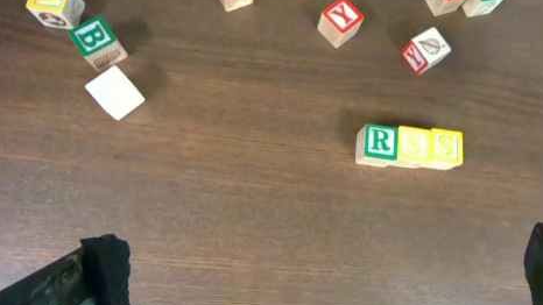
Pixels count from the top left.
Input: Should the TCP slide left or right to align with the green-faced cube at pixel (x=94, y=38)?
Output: Left
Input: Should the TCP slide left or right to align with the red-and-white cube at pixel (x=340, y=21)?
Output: Right
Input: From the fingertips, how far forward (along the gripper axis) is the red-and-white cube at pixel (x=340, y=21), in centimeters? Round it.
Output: About 30 centimeters
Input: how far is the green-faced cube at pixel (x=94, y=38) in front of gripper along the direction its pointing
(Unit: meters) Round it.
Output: About 0.25 meters
